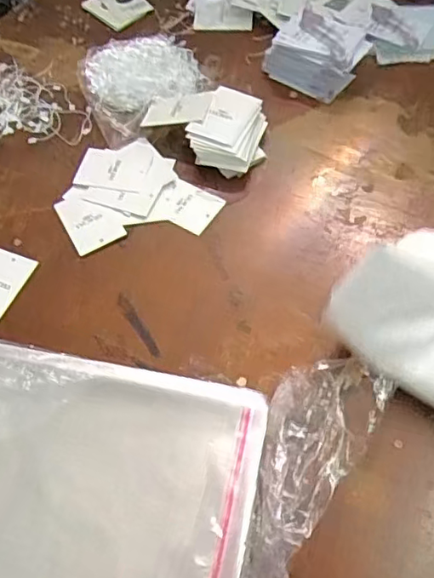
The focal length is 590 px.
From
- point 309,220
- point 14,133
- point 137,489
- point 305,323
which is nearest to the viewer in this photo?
point 137,489

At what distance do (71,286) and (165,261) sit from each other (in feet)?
0.359

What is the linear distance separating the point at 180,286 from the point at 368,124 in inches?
13.37

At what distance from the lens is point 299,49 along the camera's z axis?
784 mm

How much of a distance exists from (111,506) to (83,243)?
303mm

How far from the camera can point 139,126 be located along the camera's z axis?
77.2cm

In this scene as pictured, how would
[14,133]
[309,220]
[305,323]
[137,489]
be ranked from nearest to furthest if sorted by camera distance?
[137,489] → [305,323] → [309,220] → [14,133]

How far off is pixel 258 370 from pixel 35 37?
0.645 m

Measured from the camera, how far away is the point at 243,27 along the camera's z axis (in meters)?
0.889

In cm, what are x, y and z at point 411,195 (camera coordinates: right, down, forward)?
(23.2, -11.2, 70.1)

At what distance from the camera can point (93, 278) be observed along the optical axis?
26.39 inches

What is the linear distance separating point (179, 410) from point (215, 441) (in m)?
0.045

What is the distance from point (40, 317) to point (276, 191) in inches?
12.39

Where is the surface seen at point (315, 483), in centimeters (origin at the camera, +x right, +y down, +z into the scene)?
(8.9, 17.6, 53.3)

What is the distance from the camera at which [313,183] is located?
2.363 feet

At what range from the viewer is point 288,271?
0.663 m

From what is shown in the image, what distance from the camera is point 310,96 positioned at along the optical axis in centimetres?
80.7

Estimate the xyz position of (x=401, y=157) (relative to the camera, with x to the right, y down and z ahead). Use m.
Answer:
(0.230, -0.164, 0.731)

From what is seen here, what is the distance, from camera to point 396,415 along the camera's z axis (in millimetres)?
565

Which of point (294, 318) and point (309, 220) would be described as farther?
point (309, 220)

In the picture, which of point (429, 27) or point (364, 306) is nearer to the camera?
point (364, 306)

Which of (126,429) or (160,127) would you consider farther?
(160,127)

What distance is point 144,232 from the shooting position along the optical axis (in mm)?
698
